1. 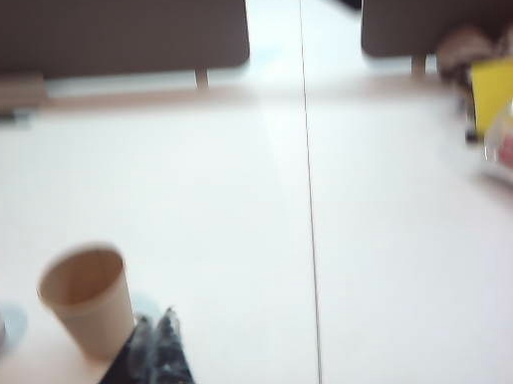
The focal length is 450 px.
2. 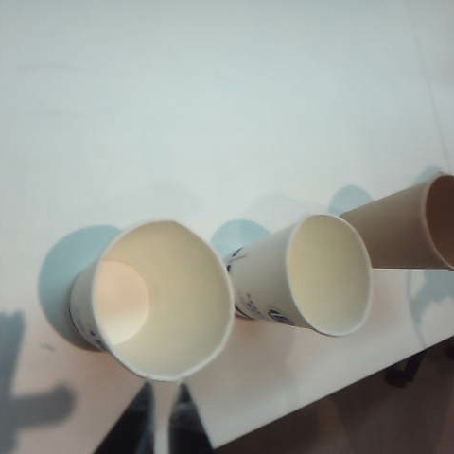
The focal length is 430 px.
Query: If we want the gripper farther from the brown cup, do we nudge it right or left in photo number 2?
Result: Left
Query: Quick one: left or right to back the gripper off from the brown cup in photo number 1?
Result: Right
